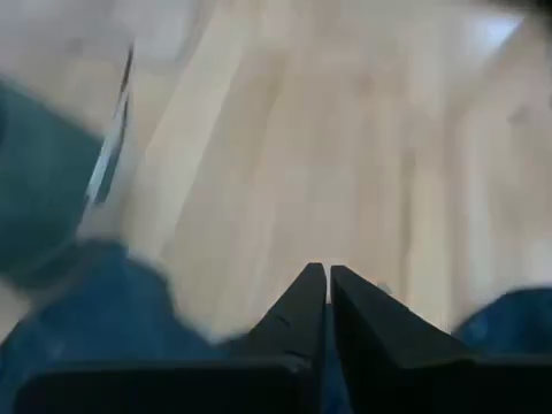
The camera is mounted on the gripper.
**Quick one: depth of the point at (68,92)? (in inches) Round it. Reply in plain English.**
13 inches.

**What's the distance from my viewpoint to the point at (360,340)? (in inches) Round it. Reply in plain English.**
That's 3 inches.

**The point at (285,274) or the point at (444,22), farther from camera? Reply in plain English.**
The point at (444,22), by depth.

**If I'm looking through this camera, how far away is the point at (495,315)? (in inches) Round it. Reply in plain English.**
The point at (495,315) sits about 12 inches away.

